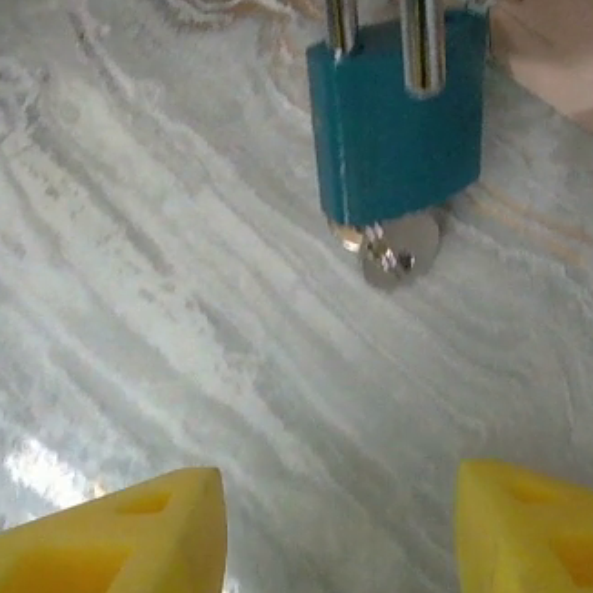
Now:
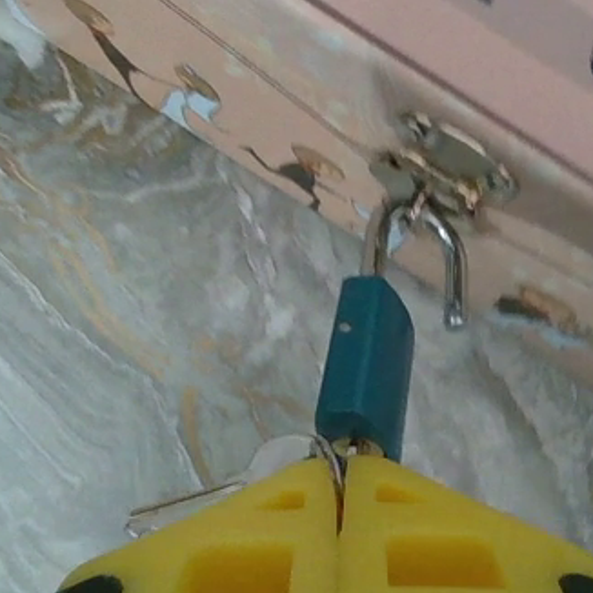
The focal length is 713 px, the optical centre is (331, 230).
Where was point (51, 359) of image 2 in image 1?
[411, 255]
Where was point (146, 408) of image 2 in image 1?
[564, 310]
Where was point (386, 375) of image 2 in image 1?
moved
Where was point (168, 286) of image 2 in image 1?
[561, 124]
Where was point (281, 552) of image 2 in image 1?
on the gripper
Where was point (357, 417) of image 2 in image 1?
moved
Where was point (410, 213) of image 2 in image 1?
moved
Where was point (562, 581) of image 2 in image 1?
on the gripper
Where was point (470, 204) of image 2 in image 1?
moved
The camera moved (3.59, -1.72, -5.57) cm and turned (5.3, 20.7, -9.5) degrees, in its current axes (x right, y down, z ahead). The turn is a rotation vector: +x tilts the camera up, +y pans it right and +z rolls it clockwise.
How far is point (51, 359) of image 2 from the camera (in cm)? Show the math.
Same point in image 1: (411, 255)
Lens distortion: small
With the camera's turn undone = (411, 255) rotated by (-5.3, -20.7, 9.5) degrees = (139, 315)
Shift in x = 139 - 51 = 88 px
Pixels from centre = 139 - 331 = -192 px
Depth = (focal length · move right - pixels from centre · move ahead) / shift = (713 · 3.59 - (-192) · (-5.57)) / 88 = (2559.67 - 1069.44) / 88 = 1490.23 / 88 = 16.9 cm
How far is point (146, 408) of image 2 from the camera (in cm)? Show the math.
Same point in image 1: (564, 310)
Lens distortion: small
With the camera's turn undone = (564, 310) rotated by (-5.3, -20.7, 9.5) degrees = (280, 388)
Shift in x = 280 - 146 = 134 px
Pixels from centre = 280 - 331 = -51 px
Depth = (focal length · move right - pixels from centre · move ahead) / shift = (713 · 3.59 - (-51) · (-5.57)) / 134 = (2559.67 - 284.07) / 134 = 2275.6 / 134 = 17.0 cm
